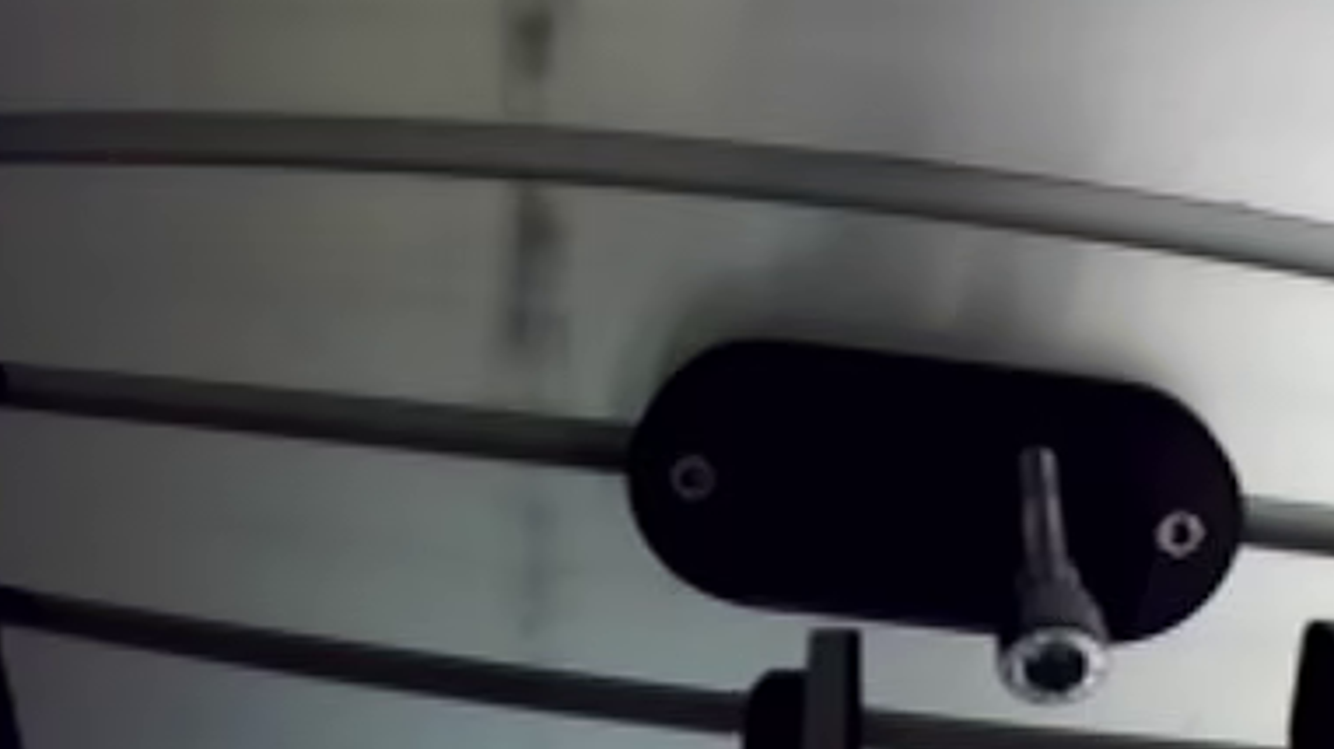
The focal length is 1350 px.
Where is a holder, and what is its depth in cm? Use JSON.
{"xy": [933, 533], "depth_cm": 21.8}
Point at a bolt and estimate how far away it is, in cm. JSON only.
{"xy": [1045, 568], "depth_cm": 19.3}
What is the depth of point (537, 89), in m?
0.208
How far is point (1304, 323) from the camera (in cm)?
22.0
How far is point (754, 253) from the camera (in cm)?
21.9
